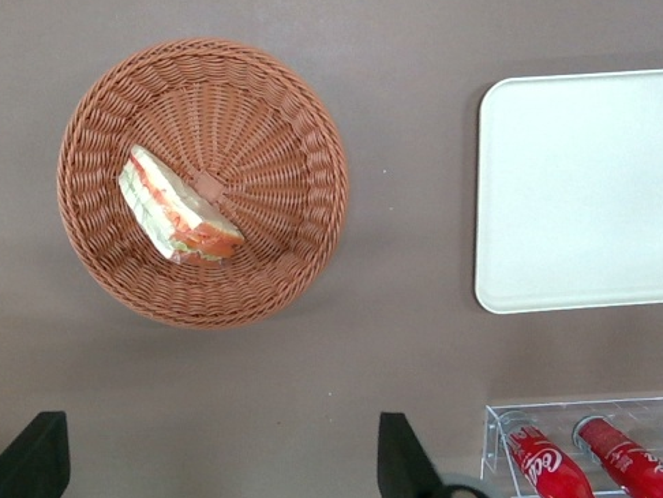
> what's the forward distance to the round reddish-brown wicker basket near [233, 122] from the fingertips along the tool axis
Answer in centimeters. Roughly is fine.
42 cm
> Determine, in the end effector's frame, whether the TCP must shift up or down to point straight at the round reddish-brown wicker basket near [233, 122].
up
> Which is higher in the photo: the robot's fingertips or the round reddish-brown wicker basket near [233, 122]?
the round reddish-brown wicker basket near [233, 122]
